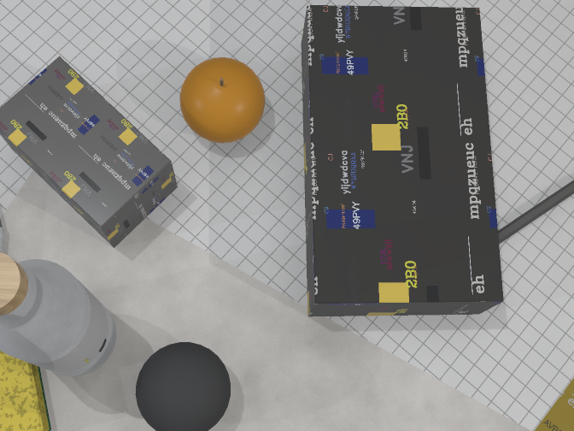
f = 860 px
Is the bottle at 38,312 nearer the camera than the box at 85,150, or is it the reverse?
the bottle
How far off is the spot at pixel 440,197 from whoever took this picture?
about 618 millimeters
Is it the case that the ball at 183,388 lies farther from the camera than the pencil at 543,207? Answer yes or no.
no
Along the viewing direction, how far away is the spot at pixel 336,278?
about 599 millimeters
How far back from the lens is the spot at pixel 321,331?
about 656 millimeters
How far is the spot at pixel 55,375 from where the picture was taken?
about 638 millimeters
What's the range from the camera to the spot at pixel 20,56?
about 700 millimeters
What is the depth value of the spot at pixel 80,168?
about 609 millimeters
